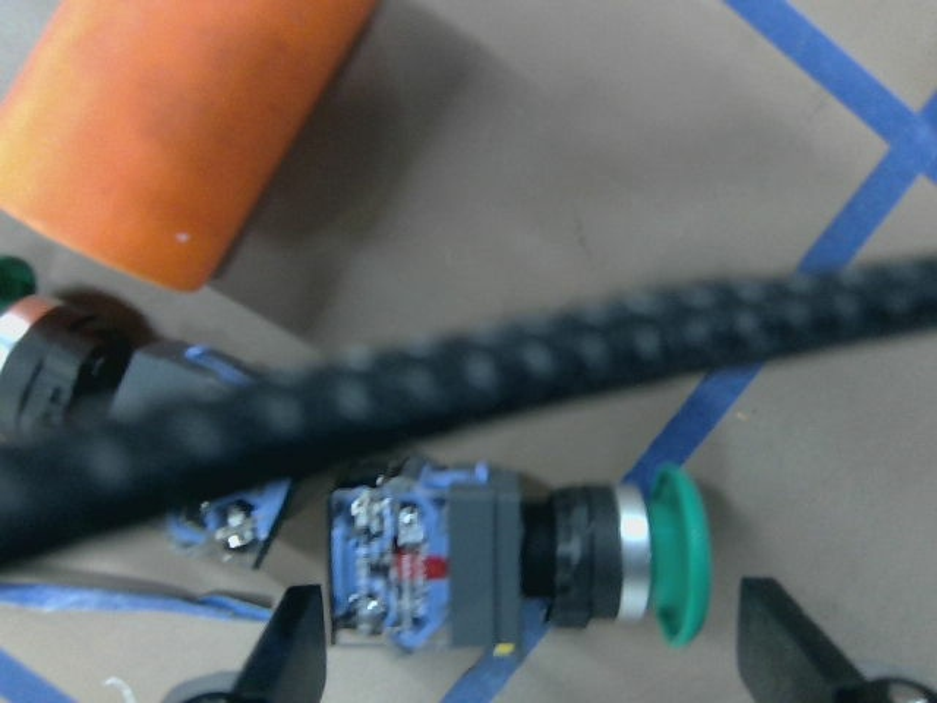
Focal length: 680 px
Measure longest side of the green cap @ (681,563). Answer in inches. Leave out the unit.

1.5

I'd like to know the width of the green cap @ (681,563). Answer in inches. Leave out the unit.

0.5

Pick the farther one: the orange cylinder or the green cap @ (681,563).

green cap

